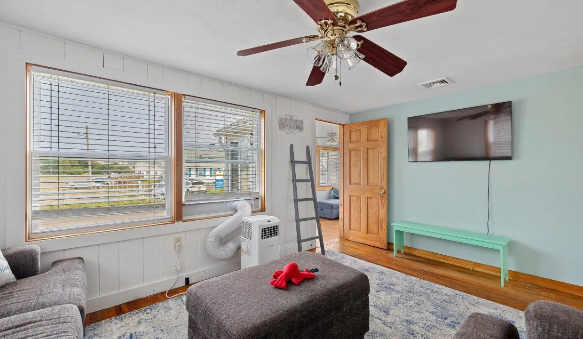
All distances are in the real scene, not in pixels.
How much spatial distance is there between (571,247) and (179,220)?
4.33 metres

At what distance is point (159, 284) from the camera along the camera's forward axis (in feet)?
8.75

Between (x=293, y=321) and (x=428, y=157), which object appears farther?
(x=428, y=157)

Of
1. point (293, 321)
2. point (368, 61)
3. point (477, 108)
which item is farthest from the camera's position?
point (477, 108)

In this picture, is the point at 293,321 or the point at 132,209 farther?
the point at 132,209

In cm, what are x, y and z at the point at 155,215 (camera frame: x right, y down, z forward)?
(-148, 51, 275)

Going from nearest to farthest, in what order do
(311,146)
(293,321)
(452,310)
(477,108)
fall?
(293,321)
(452,310)
(477,108)
(311,146)

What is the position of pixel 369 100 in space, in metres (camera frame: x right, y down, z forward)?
(1.22, -1.08, 3.95)

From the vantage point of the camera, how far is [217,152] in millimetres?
3234

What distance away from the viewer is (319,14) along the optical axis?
132 cm

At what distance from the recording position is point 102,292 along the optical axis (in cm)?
235

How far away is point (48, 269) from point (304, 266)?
7.06ft

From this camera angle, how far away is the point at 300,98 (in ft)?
12.7

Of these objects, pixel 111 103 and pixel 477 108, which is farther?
pixel 477 108

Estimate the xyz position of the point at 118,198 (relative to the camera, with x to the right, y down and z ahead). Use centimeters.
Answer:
(-173, 29, 251)

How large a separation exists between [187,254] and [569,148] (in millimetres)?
4420

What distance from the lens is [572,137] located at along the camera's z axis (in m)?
2.76

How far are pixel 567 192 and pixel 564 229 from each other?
403mm

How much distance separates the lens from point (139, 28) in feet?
6.49

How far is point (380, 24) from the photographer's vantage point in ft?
4.64

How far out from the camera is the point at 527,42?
7.04ft

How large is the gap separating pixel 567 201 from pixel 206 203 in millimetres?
4113

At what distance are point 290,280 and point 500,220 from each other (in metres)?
3.02
